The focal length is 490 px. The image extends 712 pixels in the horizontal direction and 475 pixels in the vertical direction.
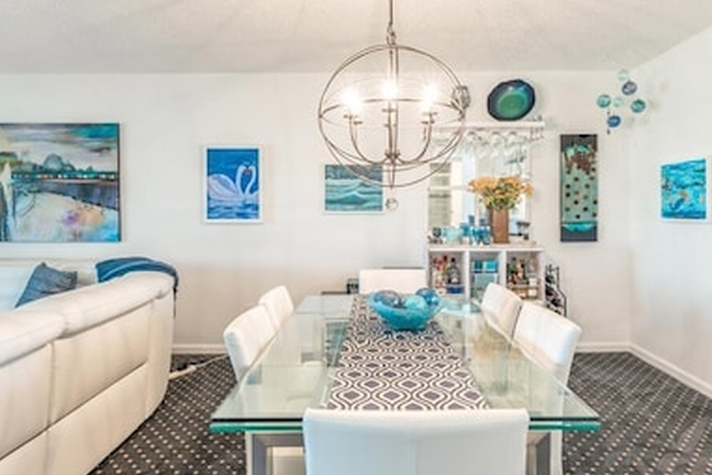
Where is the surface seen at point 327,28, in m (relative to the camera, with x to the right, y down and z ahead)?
(-0.18, -1.40, 3.20)

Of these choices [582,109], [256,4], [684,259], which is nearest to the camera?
[256,4]

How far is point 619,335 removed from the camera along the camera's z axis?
426cm

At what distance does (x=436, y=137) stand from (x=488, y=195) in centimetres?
83

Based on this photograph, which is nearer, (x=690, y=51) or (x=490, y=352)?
(x=490, y=352)

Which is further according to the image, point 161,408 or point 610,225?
point 610,225

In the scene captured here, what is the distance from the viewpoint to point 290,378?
1.63 m

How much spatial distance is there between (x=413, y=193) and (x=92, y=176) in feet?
9.30

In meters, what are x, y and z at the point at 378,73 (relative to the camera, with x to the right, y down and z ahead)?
(0.21, -1.44, 4.20)

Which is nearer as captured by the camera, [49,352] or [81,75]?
[49,352]

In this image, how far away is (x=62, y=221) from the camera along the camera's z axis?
4.36 meters

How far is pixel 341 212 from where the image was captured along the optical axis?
433cm

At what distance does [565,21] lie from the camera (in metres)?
3.04

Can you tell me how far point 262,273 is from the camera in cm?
438

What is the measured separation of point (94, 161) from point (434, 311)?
3.55 m

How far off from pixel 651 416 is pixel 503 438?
2.48 meters

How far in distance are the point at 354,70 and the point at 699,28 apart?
255 cm

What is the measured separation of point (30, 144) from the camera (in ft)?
14.2

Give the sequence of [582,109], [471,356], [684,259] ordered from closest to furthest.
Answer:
[471,356] → [684,259] → [582,109]

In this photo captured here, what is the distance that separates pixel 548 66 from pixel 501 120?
22.9 inches

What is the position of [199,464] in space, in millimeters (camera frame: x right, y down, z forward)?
(-774, 1123, 2484)

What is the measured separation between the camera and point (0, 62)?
4.01 metres

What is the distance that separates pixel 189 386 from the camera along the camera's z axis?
358 centimetres
